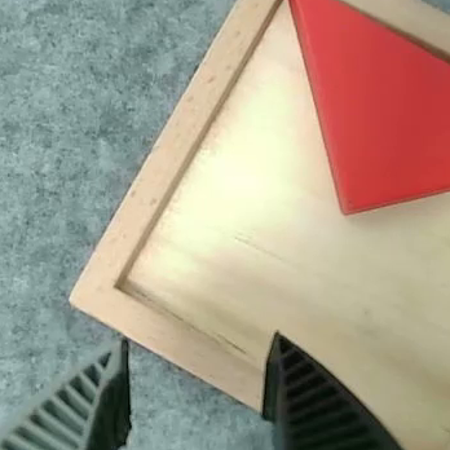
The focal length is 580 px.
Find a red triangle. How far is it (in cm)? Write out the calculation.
Location: (414, 128)
Opposite edges: (360, 209), (444, 61)
Apparent size = √((444 - 360)² + (209 - 61)²) = 170 px
True size ≈ 4.8 cm
Distance from the camera = focal length × true size / apparent size = 580 × 4.8 / 170 = 16.4 cm
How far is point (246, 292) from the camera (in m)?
0.169
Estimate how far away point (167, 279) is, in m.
0.170
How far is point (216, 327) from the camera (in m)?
0.169
